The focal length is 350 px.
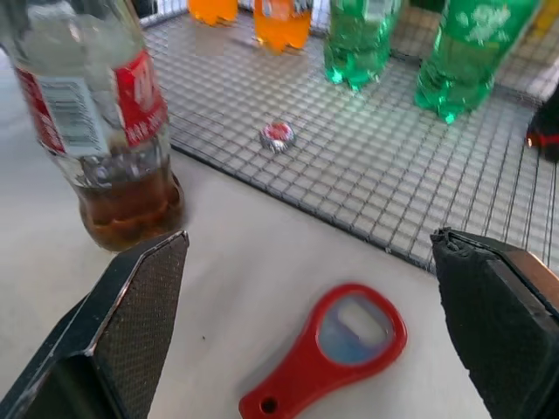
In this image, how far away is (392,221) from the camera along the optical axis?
224 mm

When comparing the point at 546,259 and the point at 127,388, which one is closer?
the point at 127,388

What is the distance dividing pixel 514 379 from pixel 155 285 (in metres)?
0.075

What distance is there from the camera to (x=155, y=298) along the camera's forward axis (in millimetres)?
78

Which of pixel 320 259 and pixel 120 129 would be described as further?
pixel 320 259

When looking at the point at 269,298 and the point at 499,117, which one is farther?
the point at 499,117

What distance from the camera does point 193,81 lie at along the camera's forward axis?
32.3 centimetres

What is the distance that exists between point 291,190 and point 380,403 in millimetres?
135

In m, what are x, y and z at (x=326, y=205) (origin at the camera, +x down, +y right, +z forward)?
(-0.002, 0.033, 0.229)

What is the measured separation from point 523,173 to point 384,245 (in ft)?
0.475

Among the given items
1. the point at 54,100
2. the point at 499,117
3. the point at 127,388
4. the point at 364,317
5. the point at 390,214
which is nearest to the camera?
the point at 127,388

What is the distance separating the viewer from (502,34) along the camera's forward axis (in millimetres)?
250

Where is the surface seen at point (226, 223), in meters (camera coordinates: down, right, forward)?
(0.010, -0.032, 0.218)

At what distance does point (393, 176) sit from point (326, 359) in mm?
145

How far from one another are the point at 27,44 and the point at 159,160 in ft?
0.229

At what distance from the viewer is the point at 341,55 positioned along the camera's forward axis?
314 millimetres

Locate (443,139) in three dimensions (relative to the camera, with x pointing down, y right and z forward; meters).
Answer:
(-0.058, 0.139, 0.287)

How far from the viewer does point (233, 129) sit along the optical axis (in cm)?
27.7

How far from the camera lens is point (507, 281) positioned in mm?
67

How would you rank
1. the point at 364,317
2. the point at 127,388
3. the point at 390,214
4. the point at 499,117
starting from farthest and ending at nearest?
1. the point at 499,117
2. the point at 390,214
3. the point at 364,317
4. the point at 127,388

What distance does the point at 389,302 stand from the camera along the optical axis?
0.180 m

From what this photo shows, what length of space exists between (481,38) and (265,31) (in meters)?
0.204

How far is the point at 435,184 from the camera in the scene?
0.819 feet
